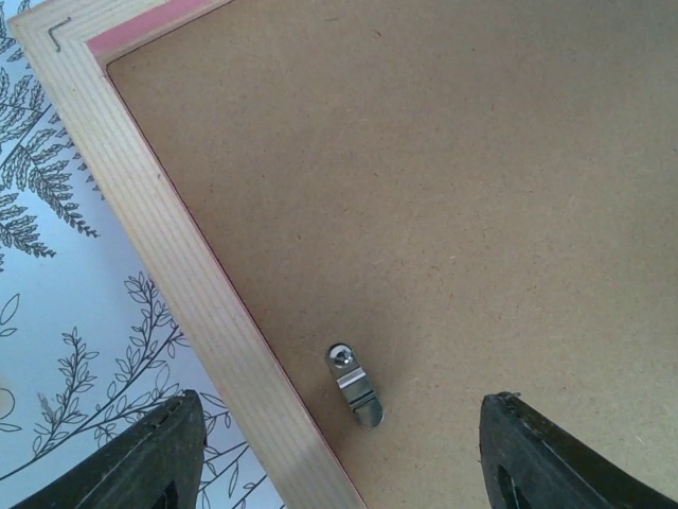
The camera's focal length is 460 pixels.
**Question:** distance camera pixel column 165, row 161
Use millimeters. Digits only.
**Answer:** 133

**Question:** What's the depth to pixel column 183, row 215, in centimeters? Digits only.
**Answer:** 11.7

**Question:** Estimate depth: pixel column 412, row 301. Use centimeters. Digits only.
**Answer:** 13.2

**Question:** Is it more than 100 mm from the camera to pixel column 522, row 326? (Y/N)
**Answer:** Y

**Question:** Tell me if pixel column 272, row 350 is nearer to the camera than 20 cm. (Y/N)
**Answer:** Y

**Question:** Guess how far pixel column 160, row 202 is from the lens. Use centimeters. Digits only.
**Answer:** 11.7

